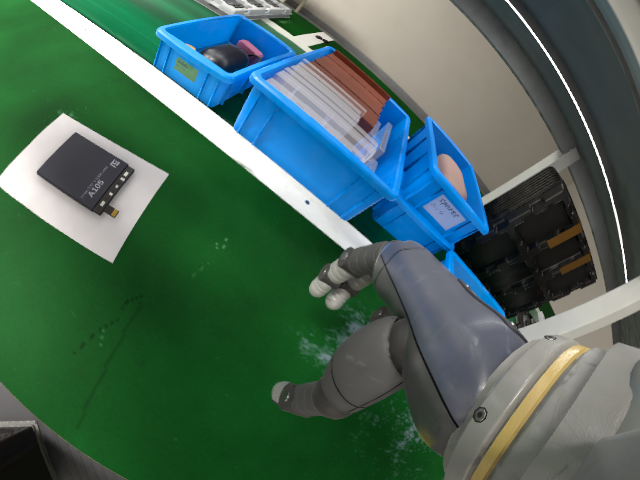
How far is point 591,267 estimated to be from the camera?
398mm

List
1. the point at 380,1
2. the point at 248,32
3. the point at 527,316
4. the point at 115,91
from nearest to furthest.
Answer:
the point at 115,91, the point at 248,32, the point at 527,316, the point at 380,1

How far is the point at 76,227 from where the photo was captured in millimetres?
168

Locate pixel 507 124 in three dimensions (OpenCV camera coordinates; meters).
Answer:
(2.879, -1.773, 3.364)

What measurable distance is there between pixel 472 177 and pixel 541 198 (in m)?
0.135

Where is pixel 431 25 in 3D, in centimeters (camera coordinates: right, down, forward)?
(152.9, -294.1, 282.5)

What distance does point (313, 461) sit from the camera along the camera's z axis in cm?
20.0

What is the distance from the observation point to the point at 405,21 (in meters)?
2.909

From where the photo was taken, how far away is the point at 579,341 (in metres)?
2.138

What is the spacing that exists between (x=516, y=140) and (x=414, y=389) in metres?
4.854

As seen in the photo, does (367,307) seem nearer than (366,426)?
No

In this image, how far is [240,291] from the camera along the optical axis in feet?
0.789

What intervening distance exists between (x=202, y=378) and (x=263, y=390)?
0.054 meters

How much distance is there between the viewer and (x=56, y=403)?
0.351 feet

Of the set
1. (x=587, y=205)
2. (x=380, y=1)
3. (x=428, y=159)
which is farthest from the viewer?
(x=380, y=1)

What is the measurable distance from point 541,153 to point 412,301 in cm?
506.5

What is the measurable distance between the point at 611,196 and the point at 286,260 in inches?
25.90

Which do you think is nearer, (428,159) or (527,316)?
(428,159)

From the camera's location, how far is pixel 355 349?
97 mm

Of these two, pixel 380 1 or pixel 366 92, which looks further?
pixel 380 1

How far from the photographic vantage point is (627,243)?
1.209 ft

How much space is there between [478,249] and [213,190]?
0.490m

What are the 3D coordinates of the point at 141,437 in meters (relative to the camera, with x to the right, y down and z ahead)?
(-0.128, 0.142, 0.136)
